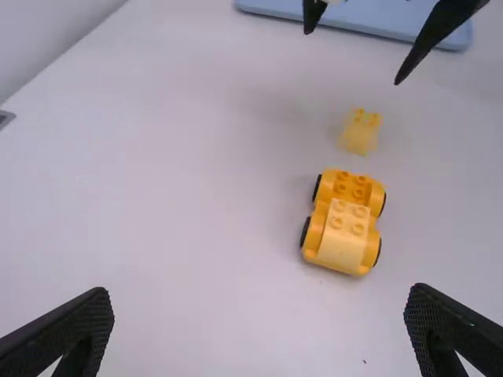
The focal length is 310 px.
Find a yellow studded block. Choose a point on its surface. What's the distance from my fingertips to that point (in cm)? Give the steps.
Where the fingertips would meet: at (259, 302), depth ~ 9.5 cm
Yellow studded block: at (362, 125), depth ~ 32.5 cm
Forward = object depth - fingertip depth = 32.5 - 9.5 = 23.0 cm
Right of the fingertips ~ 11.0 cm
Down from the fingertips ~ -10.5 cm
Straight-line distance = sqrt(forward**2 + right**2 + down**2) = sqrt(23.0**2 + 11.0**2 + (-10.5)**2) = 27.6 cm
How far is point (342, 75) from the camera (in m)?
0.411
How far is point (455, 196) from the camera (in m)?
0.302
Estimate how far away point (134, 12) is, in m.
0.492
